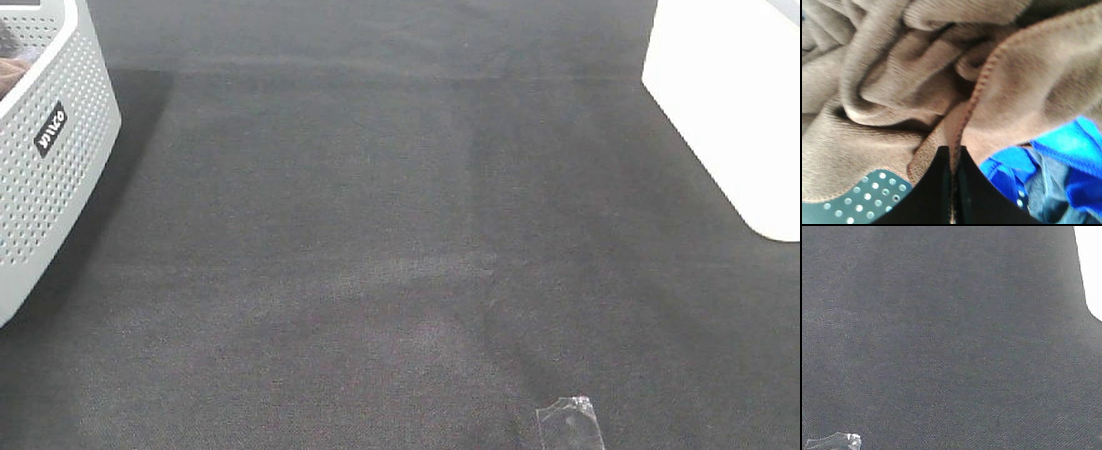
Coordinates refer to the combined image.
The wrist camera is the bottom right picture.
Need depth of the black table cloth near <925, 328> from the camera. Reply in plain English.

Close to 42.6 centimeters.

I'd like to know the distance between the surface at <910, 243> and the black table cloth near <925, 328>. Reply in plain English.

It's about 9.8 centimeters.

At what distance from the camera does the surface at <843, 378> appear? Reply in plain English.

Looks like 39.4 centimeters.

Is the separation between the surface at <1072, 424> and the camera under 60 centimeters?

yes

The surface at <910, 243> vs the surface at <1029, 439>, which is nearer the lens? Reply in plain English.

The surface at <1029, 439>, I think.

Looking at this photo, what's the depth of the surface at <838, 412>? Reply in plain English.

It's 37.4 centimeters away.

